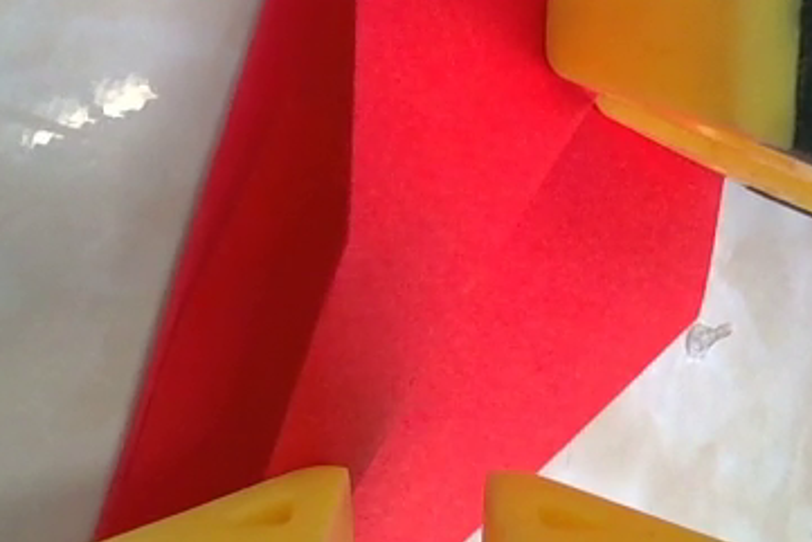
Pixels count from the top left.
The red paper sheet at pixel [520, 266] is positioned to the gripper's right.
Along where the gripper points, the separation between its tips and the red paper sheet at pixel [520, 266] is 1.4 inches.
